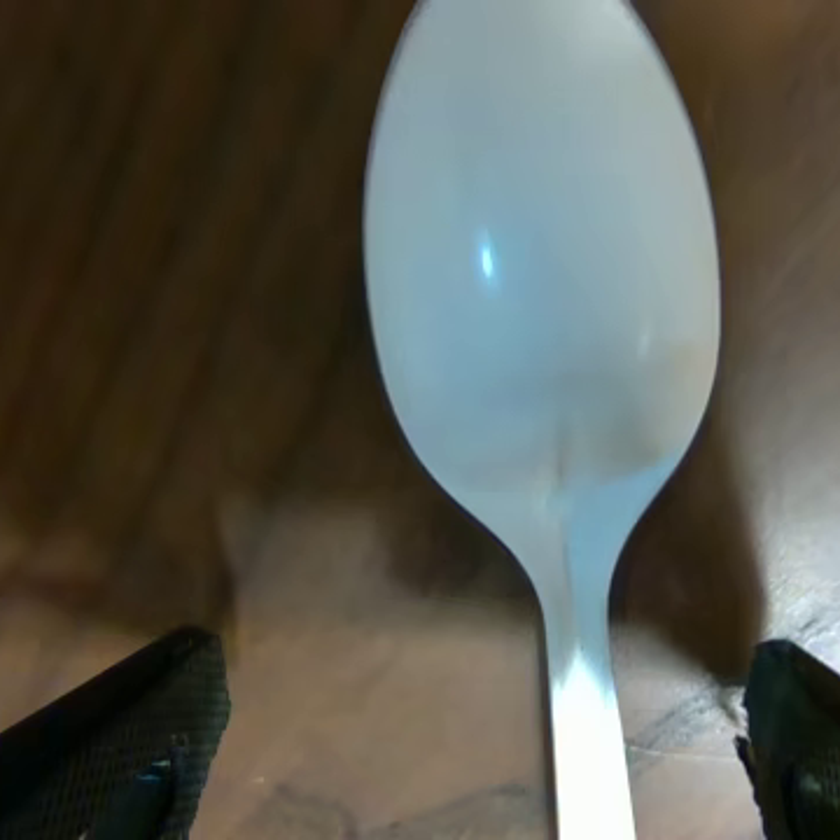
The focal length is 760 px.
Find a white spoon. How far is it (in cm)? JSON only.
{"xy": [537, 218], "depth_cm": 7.9}
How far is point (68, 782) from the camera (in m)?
0.07
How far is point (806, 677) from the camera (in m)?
0.08
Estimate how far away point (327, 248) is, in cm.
8.2
